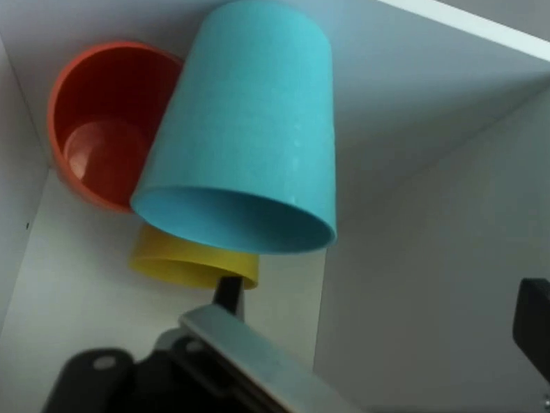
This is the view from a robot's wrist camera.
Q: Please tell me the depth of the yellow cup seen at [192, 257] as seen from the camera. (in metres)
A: Approx. 0.27 m
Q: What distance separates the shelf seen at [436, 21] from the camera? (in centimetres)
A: Approx. 20 cm
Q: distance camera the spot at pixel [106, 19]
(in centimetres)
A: Approx. 23 cm
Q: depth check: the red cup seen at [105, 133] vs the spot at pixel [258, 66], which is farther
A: The red cup seen at [105, 133]
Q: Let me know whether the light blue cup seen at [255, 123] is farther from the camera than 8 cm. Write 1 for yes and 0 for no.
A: 1
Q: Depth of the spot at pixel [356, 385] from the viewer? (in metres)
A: Approx. 0.34 m
